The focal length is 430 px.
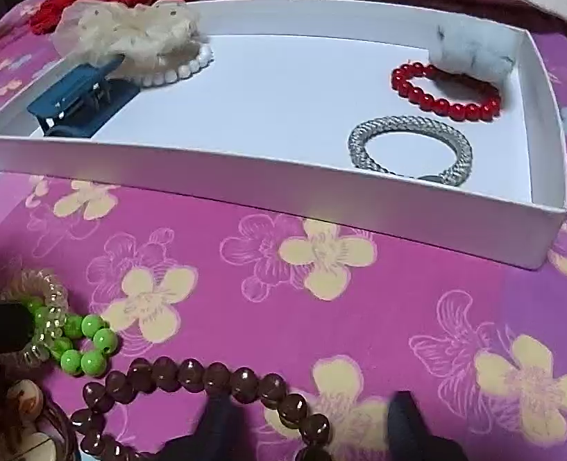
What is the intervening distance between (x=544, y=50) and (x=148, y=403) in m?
0.393

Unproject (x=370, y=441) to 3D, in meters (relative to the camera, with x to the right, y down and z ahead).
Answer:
(0.026, 0.062, 0.113)

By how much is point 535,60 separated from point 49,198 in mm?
301

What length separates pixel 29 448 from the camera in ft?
0.371

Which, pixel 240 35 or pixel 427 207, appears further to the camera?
pixel 240 35

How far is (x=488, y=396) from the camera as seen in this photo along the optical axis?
0.117 meters

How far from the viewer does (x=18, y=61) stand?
17.83 inches

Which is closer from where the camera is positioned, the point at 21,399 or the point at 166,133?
the point at 21,399

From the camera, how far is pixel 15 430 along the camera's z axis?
117mm

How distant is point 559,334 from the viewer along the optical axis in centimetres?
12.8

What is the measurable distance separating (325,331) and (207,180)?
0.084m

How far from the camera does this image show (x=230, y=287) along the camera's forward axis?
0.159 m

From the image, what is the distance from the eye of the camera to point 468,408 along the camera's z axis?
0.380 ft

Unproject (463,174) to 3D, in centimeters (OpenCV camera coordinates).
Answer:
(8.1, -2.7, 18.2)

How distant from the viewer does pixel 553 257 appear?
0.153 metres

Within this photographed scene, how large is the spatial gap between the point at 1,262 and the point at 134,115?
4.92 inches

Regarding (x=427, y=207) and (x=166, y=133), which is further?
(x=166, y=133)

